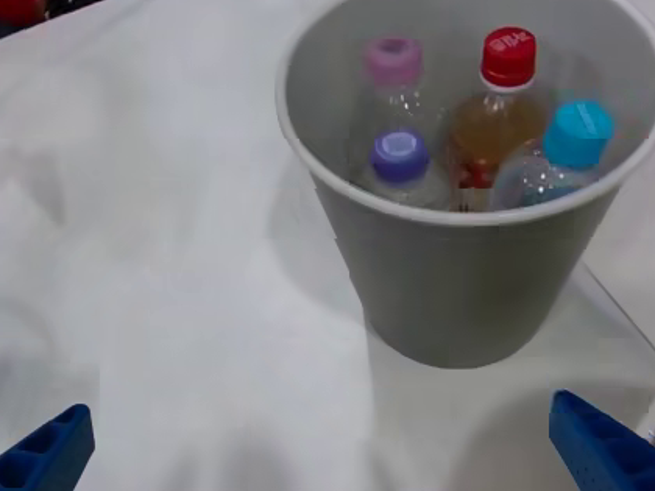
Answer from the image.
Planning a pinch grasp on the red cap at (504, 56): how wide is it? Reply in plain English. The true width of the red cap at (504, 56) is 2.8 cm.
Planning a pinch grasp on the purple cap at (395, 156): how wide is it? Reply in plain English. The true width of the purple cap at (395, 156) is 3.1 cm.
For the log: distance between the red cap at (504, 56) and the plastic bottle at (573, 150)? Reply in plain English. As the crow flies, the red cap at (504, 56) to the plastic bottle at (573, 150) is 7.7 cm.
